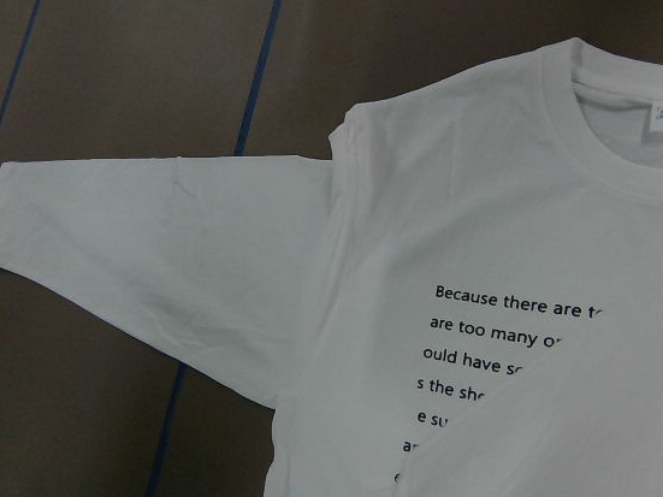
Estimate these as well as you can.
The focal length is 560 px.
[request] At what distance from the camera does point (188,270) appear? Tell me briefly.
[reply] 52.8 cm.
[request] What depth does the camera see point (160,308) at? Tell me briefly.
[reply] Around 53.3 cm.
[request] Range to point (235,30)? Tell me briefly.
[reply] Somewhere near 56.8 cm.
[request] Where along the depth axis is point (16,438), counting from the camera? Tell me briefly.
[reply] 58.8 cm from the camera.
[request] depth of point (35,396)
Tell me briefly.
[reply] Looks like 58.6 cm.
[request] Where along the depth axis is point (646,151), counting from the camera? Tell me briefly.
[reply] Around 36.8 cm.
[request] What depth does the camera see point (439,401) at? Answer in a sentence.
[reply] It's about 39.2 cm away.
